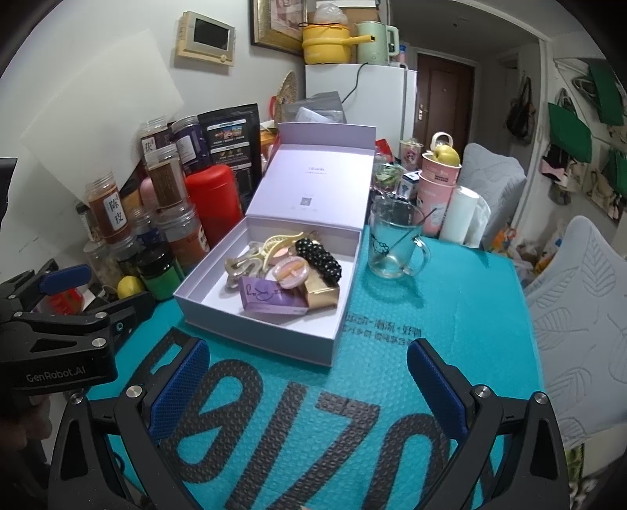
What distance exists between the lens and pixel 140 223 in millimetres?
350

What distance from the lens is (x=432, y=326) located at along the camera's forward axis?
12.04 inches

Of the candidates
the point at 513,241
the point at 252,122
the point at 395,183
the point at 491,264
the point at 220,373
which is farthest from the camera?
the point at 513,241

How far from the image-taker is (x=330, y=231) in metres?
0.410

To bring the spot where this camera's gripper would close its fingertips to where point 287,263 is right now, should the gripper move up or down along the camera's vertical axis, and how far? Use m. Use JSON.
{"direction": "up", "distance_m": 0.042}

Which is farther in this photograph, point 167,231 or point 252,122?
point 252,122

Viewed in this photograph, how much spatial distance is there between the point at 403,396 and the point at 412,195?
568 mm

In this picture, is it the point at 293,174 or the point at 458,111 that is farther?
the point at 458,111

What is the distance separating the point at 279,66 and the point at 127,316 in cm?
112.6

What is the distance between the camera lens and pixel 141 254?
332 millimetres

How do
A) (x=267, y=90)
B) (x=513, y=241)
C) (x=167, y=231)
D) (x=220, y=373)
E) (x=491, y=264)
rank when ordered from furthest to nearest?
(x=513, y=241) → (x=267, y=90) → (x=491, y=264) → (x=167, y=231) → (x=220, y=373)

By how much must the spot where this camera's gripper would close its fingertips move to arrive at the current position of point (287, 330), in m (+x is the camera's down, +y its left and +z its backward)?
(0.029, 0.024, -0.119)

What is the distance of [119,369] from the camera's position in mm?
246

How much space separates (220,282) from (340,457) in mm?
313

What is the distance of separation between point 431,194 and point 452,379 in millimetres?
452

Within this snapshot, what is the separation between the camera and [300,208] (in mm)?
428

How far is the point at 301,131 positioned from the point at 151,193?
34.5 centimetres

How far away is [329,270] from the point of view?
31.6 cm

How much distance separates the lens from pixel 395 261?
35.8 centimetres

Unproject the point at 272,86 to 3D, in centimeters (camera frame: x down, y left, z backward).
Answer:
(-75.3, 15.0, -79.0)

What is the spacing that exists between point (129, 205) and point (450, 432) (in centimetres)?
52.0

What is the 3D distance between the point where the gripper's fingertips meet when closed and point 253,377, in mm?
172

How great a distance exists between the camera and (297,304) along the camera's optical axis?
317mm

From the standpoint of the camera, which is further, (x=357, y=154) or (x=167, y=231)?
(x=357, y=154)

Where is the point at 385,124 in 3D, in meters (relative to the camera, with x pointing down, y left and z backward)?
(-0.636, -0.342, -0.900)

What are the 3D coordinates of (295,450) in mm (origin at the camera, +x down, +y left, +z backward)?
(184, 13, -193)

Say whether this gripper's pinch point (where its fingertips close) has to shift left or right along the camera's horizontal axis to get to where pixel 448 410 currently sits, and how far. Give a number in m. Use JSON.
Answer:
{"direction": "right", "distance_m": 0.050}
